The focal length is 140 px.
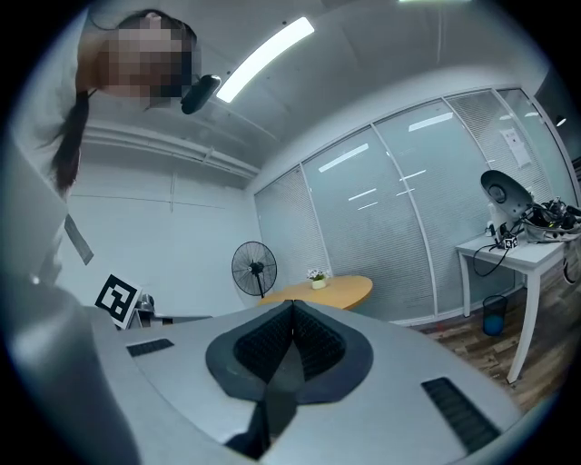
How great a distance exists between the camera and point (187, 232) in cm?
161.6

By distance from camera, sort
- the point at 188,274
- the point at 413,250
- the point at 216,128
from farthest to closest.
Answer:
the point at 216,128 → the point at 188,274 → the point at 413,250

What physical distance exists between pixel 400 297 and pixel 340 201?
1.29 m

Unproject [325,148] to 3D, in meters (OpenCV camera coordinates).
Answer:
(0.434, -1.175, 1.663)

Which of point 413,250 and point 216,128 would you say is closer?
point 413,250

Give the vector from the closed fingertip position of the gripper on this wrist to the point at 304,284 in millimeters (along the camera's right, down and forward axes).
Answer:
(130, 516, 1378)

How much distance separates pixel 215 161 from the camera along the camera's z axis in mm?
1835

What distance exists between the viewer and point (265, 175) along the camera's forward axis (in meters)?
2.34

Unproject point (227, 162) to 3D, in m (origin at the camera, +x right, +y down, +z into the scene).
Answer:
(-1.095, -1.195, 1.974)

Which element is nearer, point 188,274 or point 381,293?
point 381,293

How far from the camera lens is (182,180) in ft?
5.60

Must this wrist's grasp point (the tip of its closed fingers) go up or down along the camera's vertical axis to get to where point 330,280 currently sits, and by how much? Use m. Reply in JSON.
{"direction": "down", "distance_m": 0.441}

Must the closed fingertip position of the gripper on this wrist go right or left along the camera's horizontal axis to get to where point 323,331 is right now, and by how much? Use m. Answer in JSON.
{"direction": "right", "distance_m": 0.025}

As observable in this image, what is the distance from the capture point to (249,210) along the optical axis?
2.54 metres

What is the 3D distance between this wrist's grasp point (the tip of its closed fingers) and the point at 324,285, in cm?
118.5

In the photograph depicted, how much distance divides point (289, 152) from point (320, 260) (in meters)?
1.76

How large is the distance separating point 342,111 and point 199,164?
8.110 feet

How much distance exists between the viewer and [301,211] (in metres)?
1.90

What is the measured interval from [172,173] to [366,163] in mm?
2722

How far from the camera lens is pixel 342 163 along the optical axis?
1544 mm

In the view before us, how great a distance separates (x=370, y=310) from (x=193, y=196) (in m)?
2.89

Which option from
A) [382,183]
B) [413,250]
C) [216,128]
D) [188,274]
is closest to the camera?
[413,250]

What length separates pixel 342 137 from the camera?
1.51 m

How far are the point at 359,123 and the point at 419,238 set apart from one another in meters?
1.58

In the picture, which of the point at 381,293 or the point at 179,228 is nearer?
the point at 381,293

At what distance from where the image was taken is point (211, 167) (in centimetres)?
216.9

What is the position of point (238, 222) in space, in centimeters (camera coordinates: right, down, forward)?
(-96.4, -19.8, 227.5)
